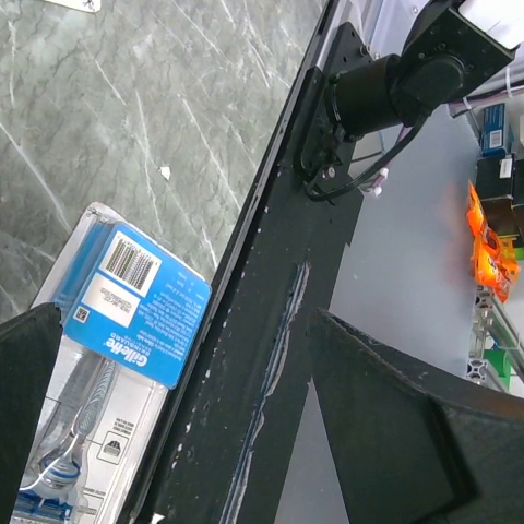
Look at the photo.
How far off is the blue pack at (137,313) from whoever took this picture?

It's 24.3 centimetres away.

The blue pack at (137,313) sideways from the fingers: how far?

Roughly 3.0 centimetres left.

